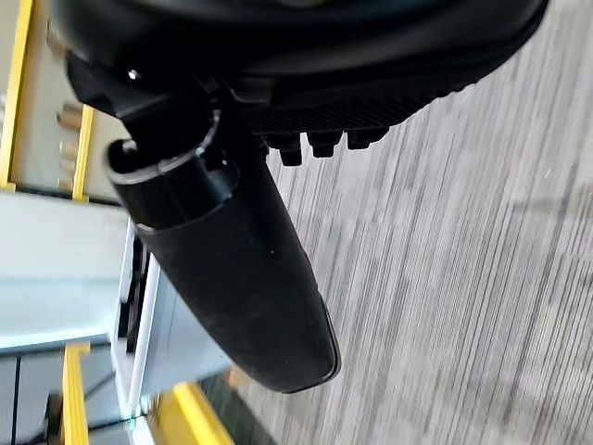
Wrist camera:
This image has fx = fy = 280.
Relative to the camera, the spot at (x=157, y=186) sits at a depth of 0.049 m.
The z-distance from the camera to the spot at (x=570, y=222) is 0.477 m.
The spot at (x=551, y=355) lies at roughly 0.473 m from the camera.
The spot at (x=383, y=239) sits 0.759 m from the camera.
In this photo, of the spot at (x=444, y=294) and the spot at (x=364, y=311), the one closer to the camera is the spot at (x=444, y=294).
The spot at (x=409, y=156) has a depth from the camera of 0.730 m.
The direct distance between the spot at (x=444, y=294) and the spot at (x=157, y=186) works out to 0.692 m.
